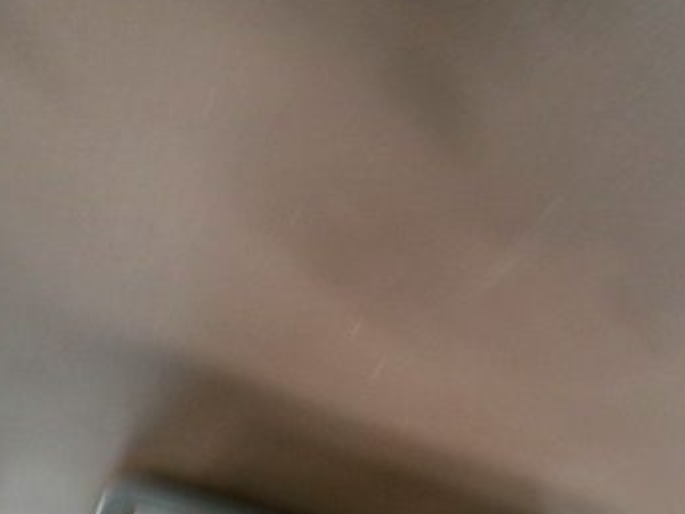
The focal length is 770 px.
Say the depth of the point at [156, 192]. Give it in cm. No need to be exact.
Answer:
22
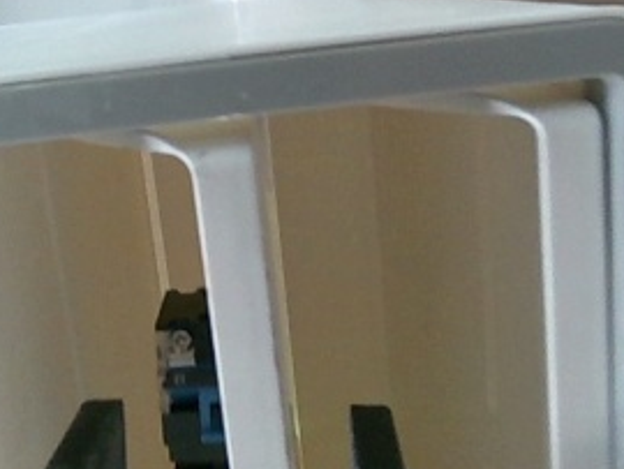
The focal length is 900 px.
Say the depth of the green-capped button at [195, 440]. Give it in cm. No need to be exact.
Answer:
25
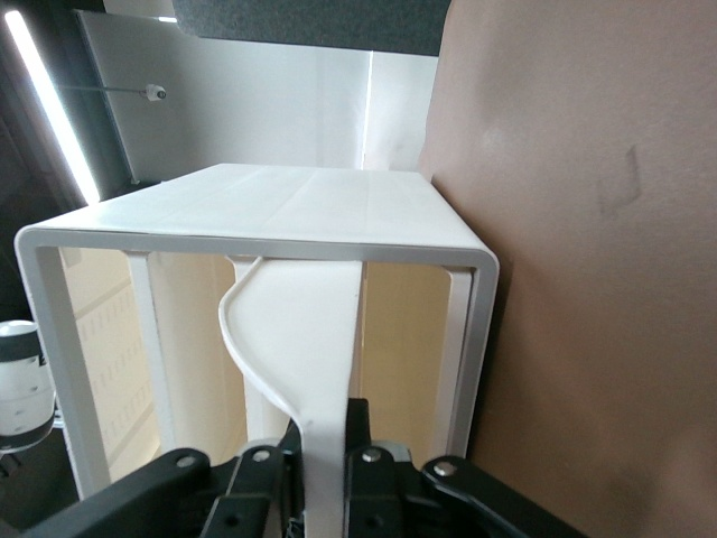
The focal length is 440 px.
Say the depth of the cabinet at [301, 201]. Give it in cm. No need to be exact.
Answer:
36
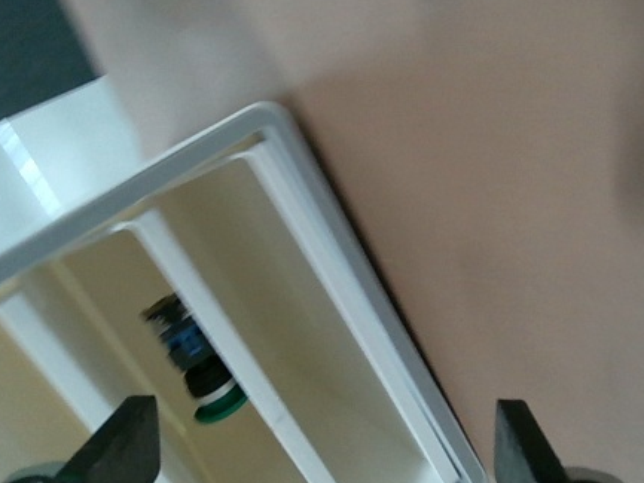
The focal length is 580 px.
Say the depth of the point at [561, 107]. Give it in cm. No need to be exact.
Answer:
16
